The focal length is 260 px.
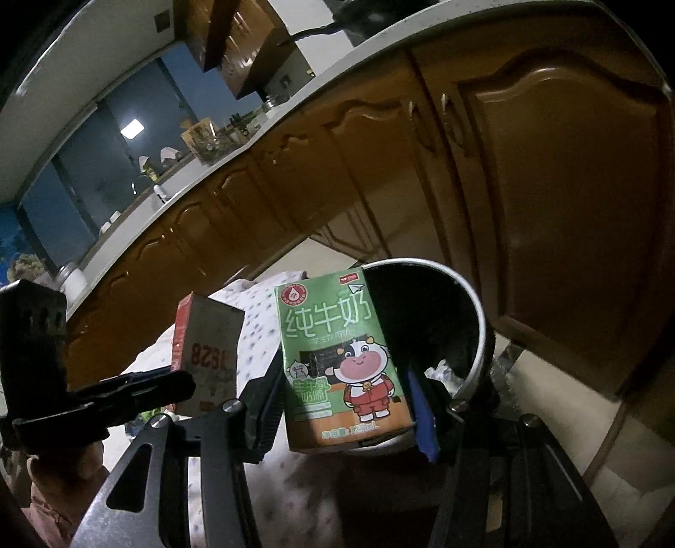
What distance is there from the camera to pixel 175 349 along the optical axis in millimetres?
142

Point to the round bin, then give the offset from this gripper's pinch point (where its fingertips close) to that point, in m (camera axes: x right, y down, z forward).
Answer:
(474,320), offset (0.110, -0.011, 0.070)

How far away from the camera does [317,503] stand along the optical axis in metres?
0.155

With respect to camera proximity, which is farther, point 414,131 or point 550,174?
point 414,131

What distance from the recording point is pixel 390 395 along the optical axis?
3.63 inches

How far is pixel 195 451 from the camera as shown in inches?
2.38

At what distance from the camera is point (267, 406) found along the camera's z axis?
0.080 meters

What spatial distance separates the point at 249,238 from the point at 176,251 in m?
0.491

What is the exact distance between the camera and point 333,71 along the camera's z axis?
401 mm

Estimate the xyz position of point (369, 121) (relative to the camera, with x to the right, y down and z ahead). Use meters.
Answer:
(0.058, -0.373, 0.485)

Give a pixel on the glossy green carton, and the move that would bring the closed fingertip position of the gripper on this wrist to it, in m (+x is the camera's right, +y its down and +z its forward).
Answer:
[344,362], offset (0.000, -0.007, -0.025)

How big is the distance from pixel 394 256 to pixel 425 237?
9.82 inches

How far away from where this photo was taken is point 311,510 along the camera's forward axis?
0.150 metres

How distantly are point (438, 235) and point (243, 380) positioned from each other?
528mm

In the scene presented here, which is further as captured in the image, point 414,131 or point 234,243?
point 234,243

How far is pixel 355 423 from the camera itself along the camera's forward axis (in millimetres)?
89

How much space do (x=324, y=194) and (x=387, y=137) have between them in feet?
1.783

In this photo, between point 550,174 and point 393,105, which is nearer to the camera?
point 550,174

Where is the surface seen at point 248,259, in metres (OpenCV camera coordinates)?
(-0.620, -0.205, 1.625)
